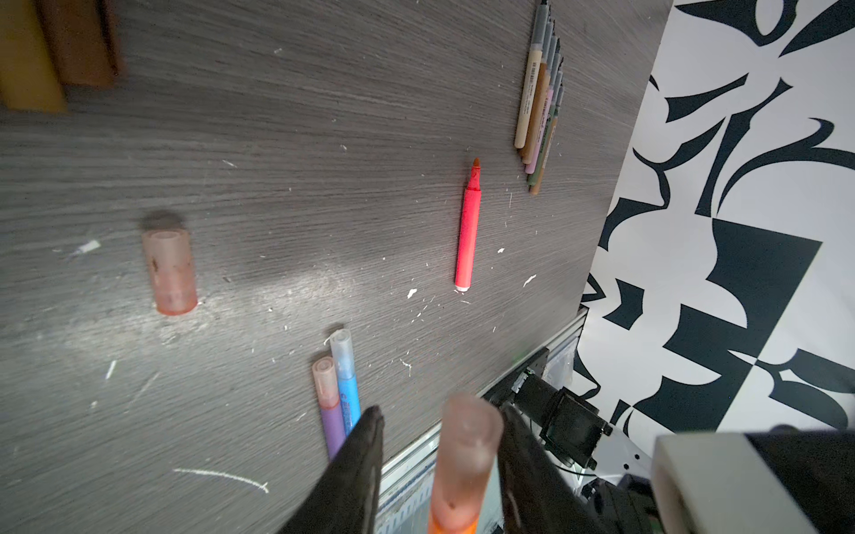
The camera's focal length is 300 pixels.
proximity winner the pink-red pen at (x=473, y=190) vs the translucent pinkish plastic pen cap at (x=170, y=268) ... the translucent pinkish plastic pen cap
